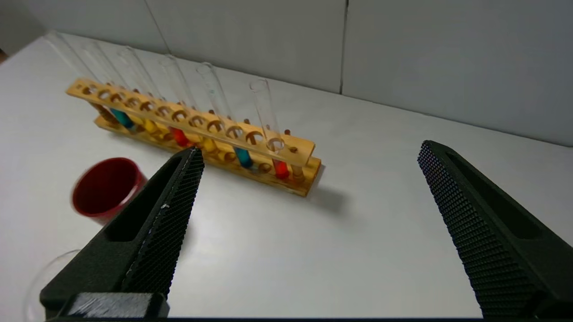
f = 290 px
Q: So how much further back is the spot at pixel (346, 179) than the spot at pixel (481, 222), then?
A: 34.4 centimeters
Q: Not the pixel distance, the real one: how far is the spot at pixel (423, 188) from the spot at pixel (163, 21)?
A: 56.3 centimeters
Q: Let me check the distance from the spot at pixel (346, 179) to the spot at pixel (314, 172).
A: 4.9 centimeters
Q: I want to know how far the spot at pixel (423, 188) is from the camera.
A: 41.1 centimeters
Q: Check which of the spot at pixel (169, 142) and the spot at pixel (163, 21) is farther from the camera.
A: the spot at pixel (163, 21)
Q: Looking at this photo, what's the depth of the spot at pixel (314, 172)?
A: 42.2 centimeters
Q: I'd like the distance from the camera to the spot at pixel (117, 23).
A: 63.6 centimeters
